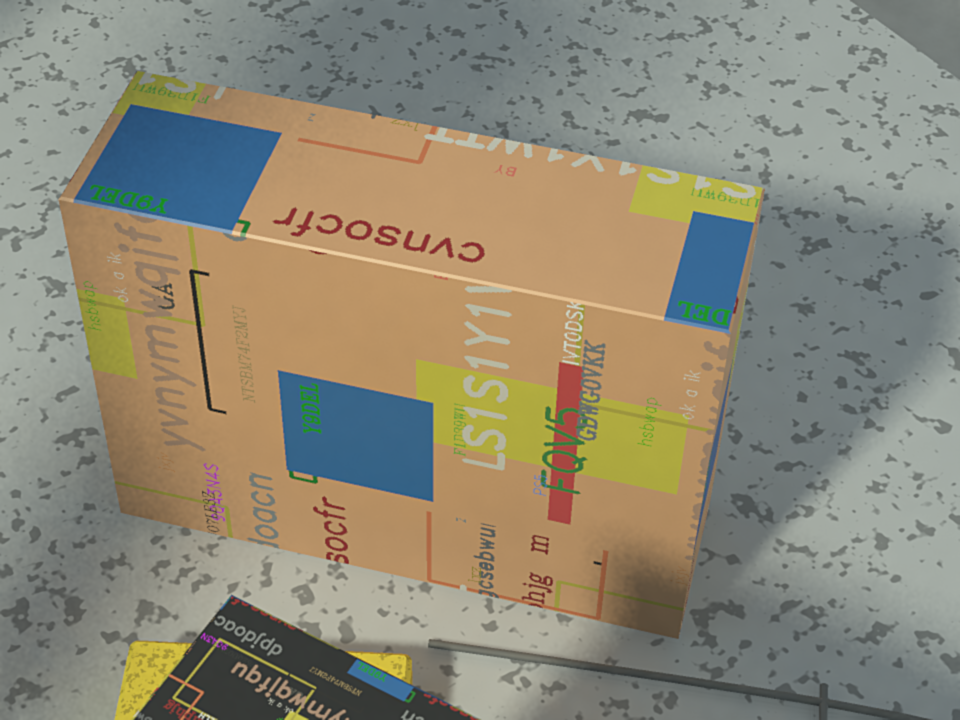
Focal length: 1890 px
So how far away from us is the surface at 347,199 in this picture?
[1] 24.0 in [2] 33.8 in
Answer: [1] 24.0 in
Quick one: the box at pixel 411,344 or the surface at 70,348, which is farther out from the camera?
[1] the surface at 70,348 [2] the box at pixel 411,344
Answer: [1] the surface at 70,348
I'd like to know the distance between the surface at 507,482 and the box at pixel 411,344.
[1] 2.7 in [2] 1.6 in [3] 1.0 in
Answer: [1] 2.7 in
Tell me how far into the scene the surface at 660,134 sits, measured from the camera.
[1] 18.1 in [2] 34.9 in [3] 67.2 in
Answer: [2] 34.9 in
Which one is less deep in the scene, the surface at 57,231 or the surface at 254,99?
[1] the surface at 254,99 [2] the surface at 57,231
Answer: [1] the surface at 254,99
How far apart, point to point, are the surface at 254,99 and the surface at 660,134?
[1] 2.7 in [2] 5.6 in [3] 23.7 in [4] 11.5 in
Answer: [4] 11.5 in
